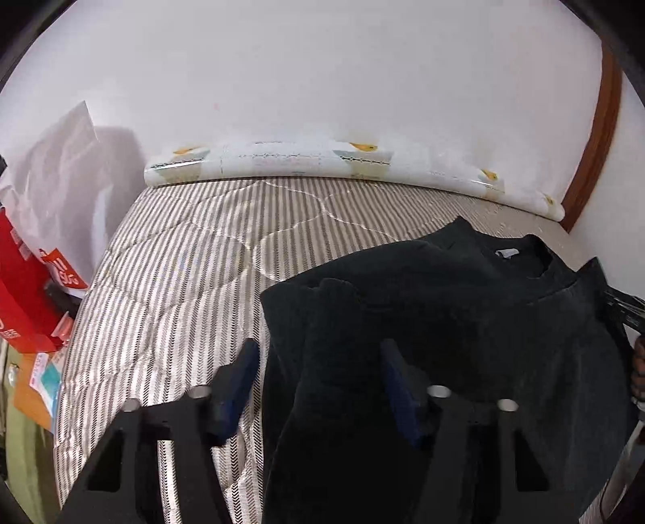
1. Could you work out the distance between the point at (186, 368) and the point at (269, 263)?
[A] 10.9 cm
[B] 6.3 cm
[A] 10.9 cm
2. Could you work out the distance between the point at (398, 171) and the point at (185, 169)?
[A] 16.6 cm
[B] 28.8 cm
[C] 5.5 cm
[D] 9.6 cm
[B] 28.8 cm
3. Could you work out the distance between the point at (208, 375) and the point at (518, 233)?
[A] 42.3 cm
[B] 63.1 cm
[A] 42.3 cm
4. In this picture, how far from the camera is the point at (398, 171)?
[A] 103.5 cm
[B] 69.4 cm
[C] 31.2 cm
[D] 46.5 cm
[C] 31.2 cm
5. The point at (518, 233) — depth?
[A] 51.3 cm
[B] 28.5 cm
[B] 28.5 cm
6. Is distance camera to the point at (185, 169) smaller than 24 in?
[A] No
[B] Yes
[B] Yes
